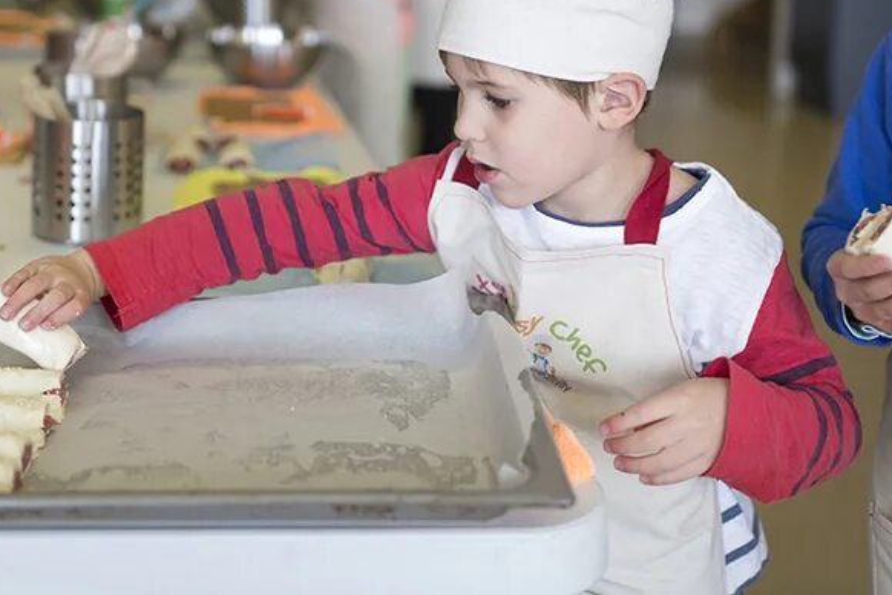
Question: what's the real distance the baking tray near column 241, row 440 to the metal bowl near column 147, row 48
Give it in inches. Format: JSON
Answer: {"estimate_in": 59.4}

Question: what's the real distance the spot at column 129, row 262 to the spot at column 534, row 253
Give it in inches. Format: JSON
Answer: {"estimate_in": 11.5}

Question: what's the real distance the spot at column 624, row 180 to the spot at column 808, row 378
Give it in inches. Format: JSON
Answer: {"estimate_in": 8.2}

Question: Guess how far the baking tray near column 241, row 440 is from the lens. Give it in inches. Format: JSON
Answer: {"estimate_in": 59.8}

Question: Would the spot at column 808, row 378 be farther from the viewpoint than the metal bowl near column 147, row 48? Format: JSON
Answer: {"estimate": false}

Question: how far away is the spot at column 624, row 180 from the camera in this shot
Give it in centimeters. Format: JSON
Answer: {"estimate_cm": 173.0}

